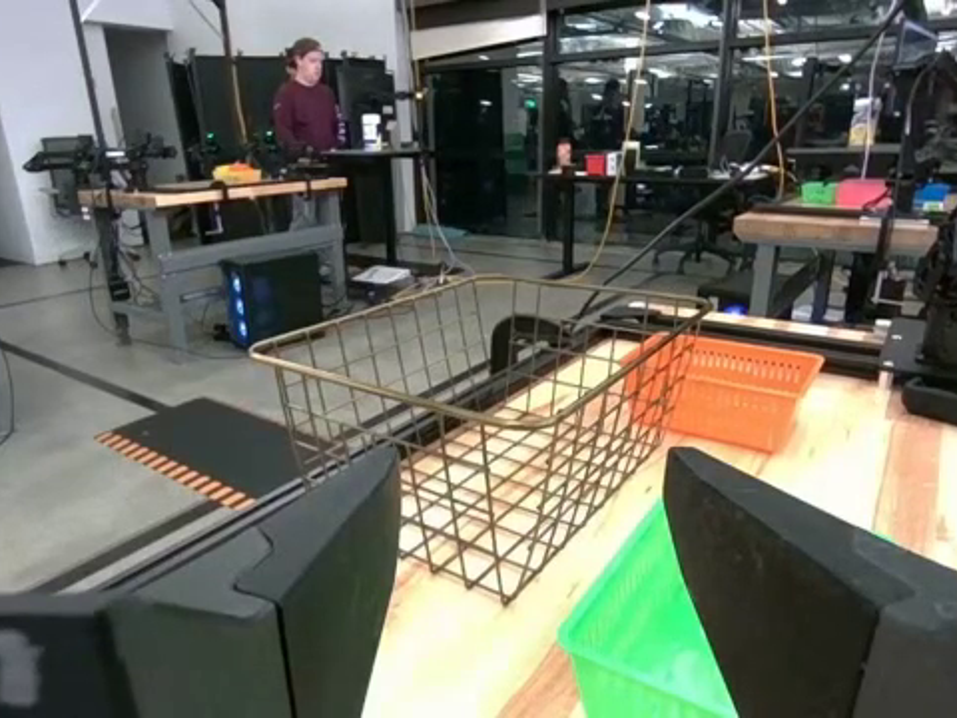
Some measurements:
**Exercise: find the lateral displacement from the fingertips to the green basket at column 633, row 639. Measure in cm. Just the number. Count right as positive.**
+6.4

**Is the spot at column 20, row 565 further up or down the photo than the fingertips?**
down

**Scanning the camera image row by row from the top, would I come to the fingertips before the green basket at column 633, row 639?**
yes

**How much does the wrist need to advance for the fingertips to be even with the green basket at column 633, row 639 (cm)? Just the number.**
15.4

